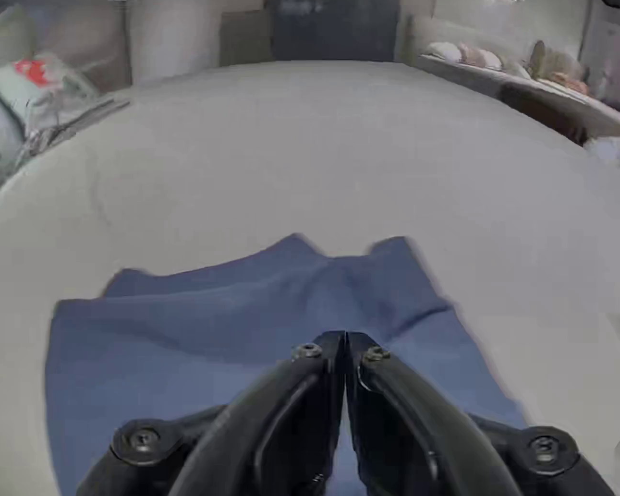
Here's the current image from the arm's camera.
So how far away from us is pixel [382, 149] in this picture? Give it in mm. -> 309 millimeters
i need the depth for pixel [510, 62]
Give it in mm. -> 2063 millimeters
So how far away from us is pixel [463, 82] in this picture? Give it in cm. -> 167.1 centimeters
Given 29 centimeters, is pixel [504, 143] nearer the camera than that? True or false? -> false
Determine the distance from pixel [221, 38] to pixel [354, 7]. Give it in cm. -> 152.5 centimeters
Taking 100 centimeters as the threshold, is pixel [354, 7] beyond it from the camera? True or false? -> true
